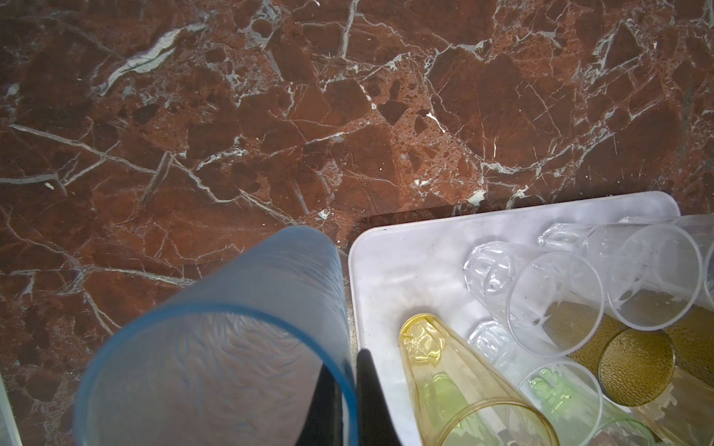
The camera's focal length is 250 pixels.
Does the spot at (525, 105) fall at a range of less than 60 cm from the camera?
yes
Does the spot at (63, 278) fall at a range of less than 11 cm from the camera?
no
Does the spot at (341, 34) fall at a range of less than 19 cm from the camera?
no
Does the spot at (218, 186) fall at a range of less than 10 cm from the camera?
no
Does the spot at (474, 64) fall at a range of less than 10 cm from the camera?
no
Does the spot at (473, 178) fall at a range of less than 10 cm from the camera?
no
